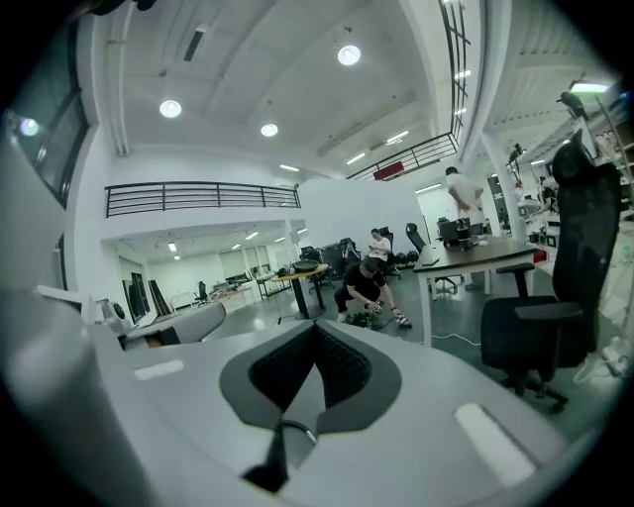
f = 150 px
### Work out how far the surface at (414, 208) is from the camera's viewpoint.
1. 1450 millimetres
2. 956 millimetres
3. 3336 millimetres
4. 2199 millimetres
3

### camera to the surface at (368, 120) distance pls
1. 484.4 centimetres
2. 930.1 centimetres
1

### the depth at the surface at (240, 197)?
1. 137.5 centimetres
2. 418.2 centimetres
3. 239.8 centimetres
2

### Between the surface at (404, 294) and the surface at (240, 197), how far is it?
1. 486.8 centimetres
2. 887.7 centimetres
1

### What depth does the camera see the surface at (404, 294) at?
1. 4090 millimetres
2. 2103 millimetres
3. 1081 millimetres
2

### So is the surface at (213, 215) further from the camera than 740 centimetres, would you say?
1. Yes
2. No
2

